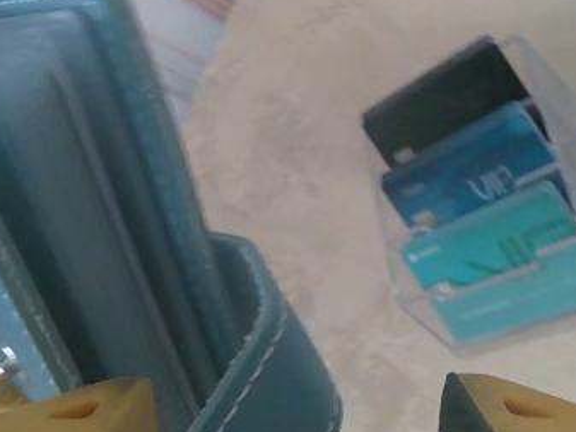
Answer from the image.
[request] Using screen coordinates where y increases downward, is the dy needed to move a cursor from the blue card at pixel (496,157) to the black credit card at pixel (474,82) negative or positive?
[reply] Negative
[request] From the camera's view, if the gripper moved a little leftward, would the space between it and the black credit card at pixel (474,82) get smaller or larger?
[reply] Larger
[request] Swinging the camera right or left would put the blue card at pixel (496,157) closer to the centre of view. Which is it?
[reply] Right
